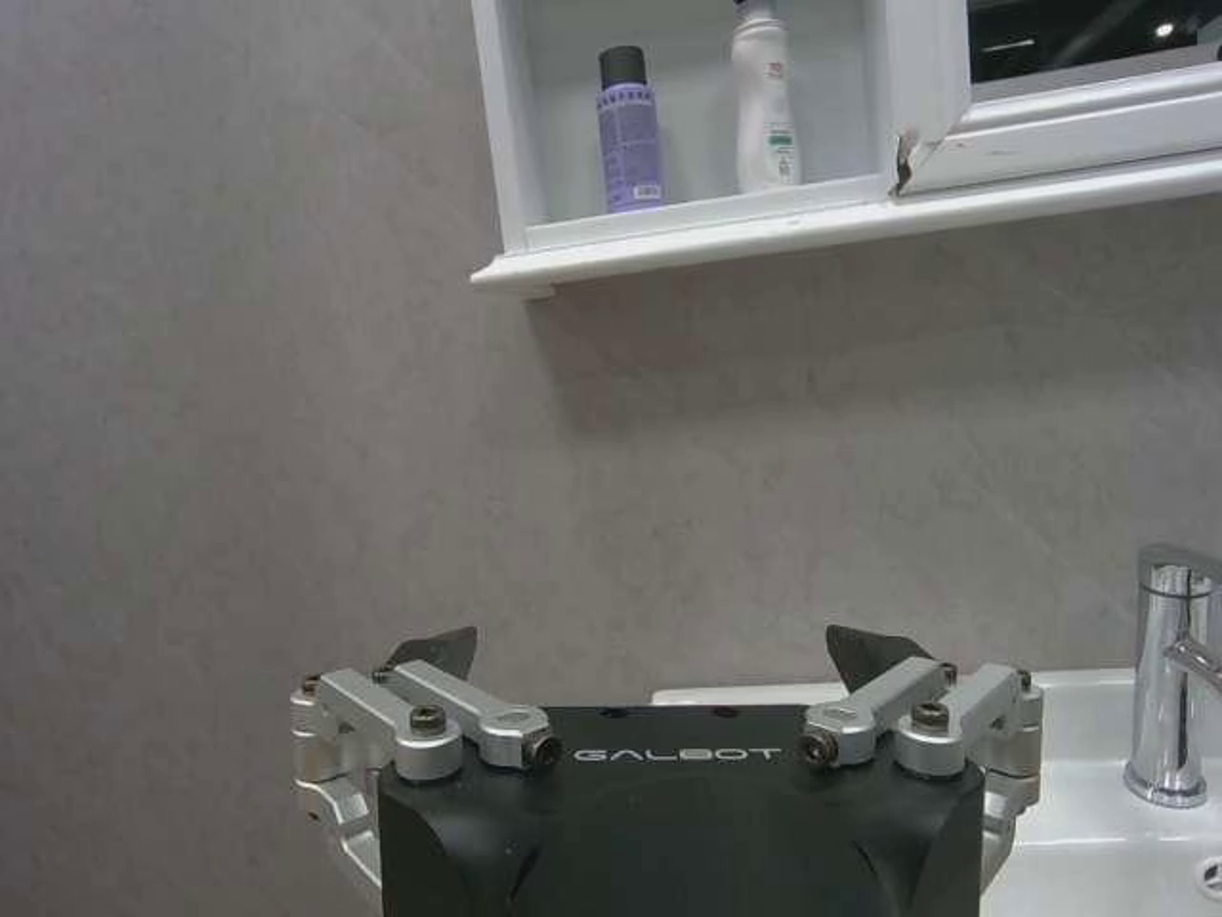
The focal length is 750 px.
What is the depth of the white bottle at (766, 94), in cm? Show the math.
Real size ≈ 3.8 cm
Edges: (737, 96), (788, 94)
Size in pixels = √((788 − 737)² + (96 − 94)²) = 51 px
Distance from the camera = focal length × real size ÷ size in pixels = 750 × 3.8 ÷ 51 = 55.9 cm
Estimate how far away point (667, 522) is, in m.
0.652
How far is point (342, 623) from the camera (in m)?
0.728
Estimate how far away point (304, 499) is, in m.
0.704
